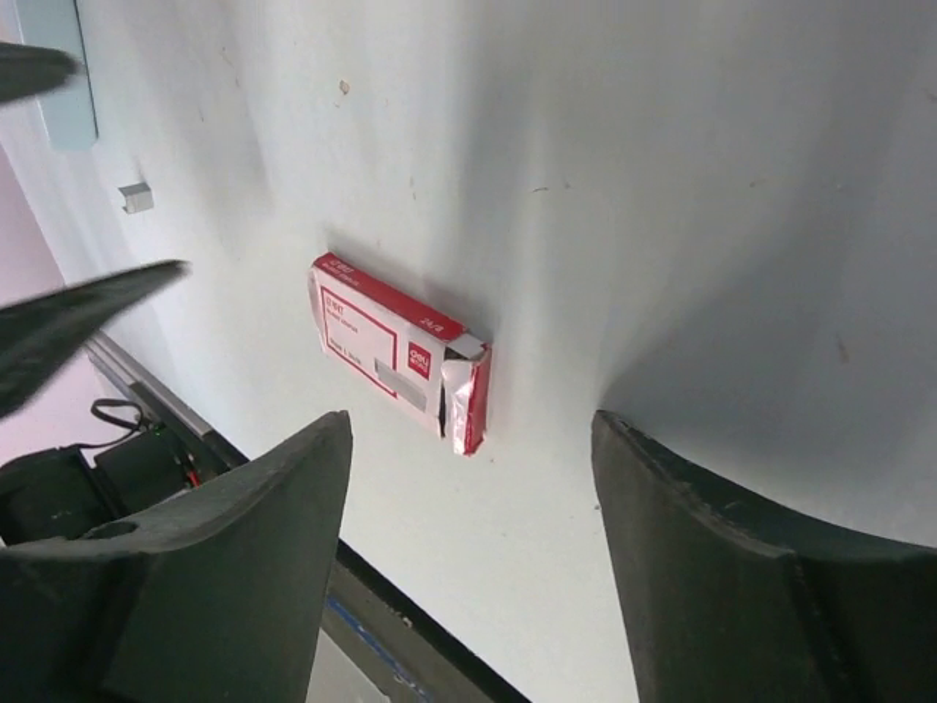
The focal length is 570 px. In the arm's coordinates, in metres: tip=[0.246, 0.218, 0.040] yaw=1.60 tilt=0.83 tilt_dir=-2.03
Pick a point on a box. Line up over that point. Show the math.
Box: pixel (420, 358)
Going straight down, the gripper lands at: (526, 385)
Gap right in the picture ≈ -0.033 m
Gap up in the picture ≈ 0.000 m
Picture right, in the arm's axes = (cos(yaw), sin(yaw)) = (cos(1.60), sin(1.60)) = (-0.029, 1.000)
Picture up, in the arm's axes = (-sin(yaw), cos(yaw)) = (-1.000, -0.029)
Move = gap right × picture right + gap up × picture up = -0.033 × (-0.029, 1.000) + 0.000 × (-1.000, -0.029) = (0.001, -0.033) m
Target = tip + move = (0.246, 0.218) + (0.001, -0.033) = (0.247, 0.185) m
Distance to move = √(0.001² + (-0.033)²) = 0.033 m
Lined up before moving (within 0.02 m)? 0.033 ≥ 0.02, so no
